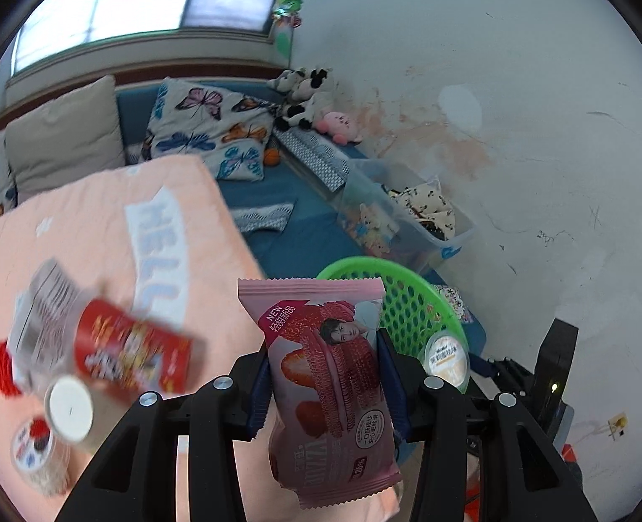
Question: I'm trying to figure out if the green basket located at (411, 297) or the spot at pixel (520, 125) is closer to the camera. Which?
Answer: the green basket located at (411, 297)

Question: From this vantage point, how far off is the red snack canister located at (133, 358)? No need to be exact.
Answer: 15 centimetres

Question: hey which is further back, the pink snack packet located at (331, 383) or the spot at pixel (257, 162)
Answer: the spot at pixel (257, 162)

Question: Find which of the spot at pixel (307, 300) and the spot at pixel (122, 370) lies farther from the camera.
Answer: the spot at pixel (122, 370)

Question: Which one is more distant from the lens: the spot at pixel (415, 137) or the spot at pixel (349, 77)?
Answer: the spot at pixel (349, 77)

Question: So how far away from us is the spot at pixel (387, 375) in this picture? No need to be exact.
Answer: 9 centimetres

